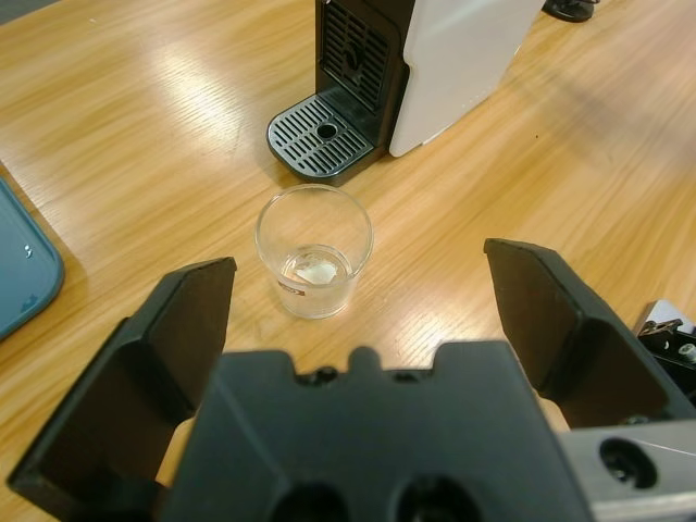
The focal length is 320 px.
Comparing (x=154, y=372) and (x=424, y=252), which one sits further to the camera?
(x=424, y=252)

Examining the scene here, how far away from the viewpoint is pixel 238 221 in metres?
0.28

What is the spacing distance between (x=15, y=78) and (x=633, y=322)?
2.129ft

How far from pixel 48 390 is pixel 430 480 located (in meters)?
0.29

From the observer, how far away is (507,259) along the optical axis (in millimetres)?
106

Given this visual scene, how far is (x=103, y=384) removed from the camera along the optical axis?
0.07 meters

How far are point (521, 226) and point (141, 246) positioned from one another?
345mm

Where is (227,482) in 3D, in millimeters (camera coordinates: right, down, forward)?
(-16, 26, 41)

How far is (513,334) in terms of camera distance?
0.333ft

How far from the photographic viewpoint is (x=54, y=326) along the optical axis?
0.23 meters

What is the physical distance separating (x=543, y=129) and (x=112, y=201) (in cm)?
45.1

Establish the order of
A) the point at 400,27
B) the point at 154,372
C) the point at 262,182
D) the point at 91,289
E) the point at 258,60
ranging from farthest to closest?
the point at 258,60 → the point at 262,182 → the point at 91,289 → the point at 400,27 → the point at 154,372

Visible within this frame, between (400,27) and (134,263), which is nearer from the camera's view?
(400,27)

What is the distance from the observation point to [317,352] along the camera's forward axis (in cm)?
25.0

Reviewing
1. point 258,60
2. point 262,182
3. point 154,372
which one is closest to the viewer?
point 154,372

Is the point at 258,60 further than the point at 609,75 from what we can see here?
No

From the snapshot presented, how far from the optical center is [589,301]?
0.07m

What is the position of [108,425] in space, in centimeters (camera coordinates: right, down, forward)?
(-5.0, 2.9, 6.5)

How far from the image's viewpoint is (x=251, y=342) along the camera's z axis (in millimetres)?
248

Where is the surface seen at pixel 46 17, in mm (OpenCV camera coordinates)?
(-351, -300, 341)

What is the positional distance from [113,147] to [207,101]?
9.8 centimetres

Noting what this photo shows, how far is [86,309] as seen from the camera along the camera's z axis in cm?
24.1

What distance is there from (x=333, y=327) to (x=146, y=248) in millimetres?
166
